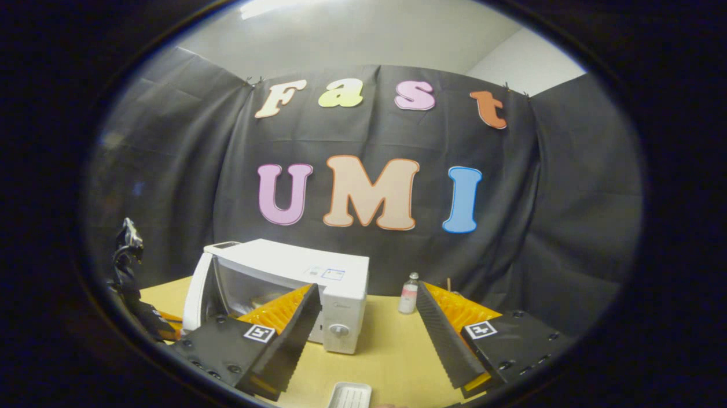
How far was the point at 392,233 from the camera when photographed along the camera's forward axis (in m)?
0.713

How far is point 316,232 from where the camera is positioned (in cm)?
74.9

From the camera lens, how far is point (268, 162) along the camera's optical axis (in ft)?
2.552

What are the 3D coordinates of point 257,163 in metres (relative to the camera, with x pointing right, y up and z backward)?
(-0.519, 0.230, -0.786)

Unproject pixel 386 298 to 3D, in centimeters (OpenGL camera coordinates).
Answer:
(9.8, -45.3, -68.5)

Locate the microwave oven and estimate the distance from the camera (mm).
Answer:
[337,279], 383 mm

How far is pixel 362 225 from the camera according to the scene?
28.68 inches

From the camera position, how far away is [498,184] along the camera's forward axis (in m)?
0.643

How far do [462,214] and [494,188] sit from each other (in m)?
0.205

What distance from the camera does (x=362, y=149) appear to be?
73.6 cm

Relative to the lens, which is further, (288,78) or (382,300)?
(288,78)

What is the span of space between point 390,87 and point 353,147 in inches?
16.72

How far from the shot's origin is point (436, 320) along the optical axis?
0.088 m

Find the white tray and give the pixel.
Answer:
[349,396]

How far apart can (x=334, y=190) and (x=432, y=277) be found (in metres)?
0.584

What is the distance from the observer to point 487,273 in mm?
654

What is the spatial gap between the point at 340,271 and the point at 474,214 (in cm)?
58.4

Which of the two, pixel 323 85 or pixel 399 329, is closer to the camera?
pixel 399 329

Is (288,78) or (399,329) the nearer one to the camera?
(399,329)

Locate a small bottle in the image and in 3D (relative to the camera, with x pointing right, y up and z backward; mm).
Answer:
(408,293), at (156, -356, -563)
